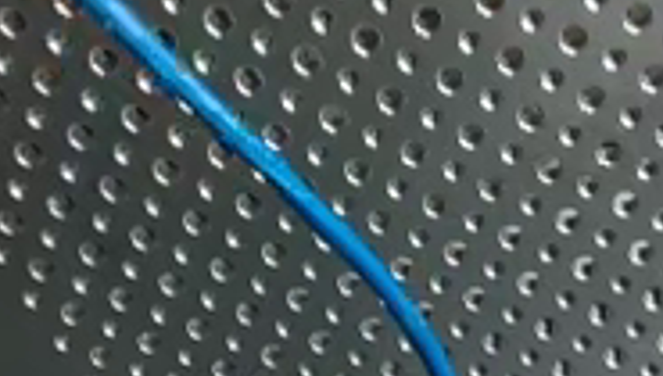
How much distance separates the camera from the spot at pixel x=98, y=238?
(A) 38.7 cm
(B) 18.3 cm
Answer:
A
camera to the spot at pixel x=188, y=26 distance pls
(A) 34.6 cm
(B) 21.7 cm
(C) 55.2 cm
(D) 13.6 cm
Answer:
A
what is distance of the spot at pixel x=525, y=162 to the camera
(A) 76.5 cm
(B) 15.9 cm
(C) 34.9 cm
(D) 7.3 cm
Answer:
C
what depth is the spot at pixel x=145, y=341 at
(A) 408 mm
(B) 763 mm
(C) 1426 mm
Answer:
A
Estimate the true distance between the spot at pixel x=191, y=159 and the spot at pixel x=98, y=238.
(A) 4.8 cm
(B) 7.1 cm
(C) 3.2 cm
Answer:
A
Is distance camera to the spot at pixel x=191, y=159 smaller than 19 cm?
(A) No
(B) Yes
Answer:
A
